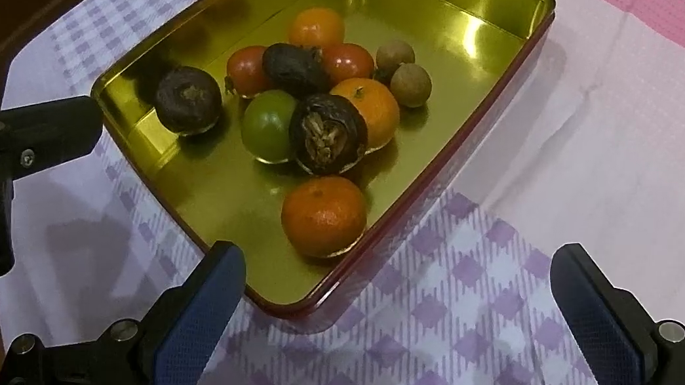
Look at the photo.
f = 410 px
Prompt: Not the pixel distance, the real one: how far is the dark fruit at pixel (327, 130) from the tray at pixel (472, 21), in inches? Roughly is fine.
Response: approx. 6 inches

Prompt: 2 inches of clearance, enough for the dark fruit at pixel (327, 130)?
Response: yes

